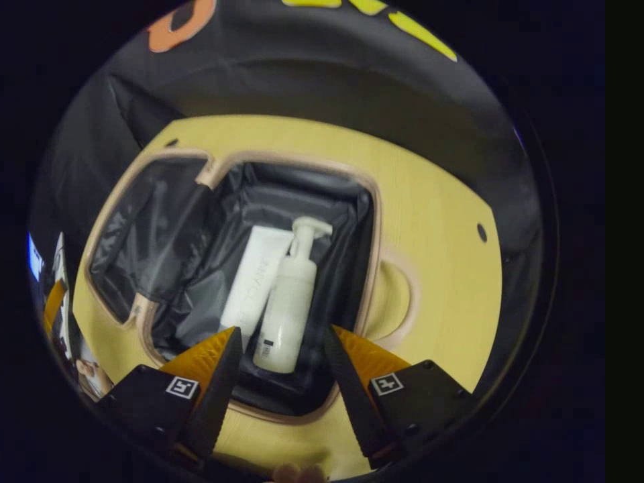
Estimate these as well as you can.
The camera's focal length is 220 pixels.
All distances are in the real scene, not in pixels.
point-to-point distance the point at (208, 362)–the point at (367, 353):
0.09 m
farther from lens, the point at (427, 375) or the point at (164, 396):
The point at (427, 375)
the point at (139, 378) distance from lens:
0.05 m
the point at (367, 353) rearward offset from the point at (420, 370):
0.03 m
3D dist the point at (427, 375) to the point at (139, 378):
0.13 m
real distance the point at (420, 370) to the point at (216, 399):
0.09 m
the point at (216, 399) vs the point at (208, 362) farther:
The point at (208, 362)
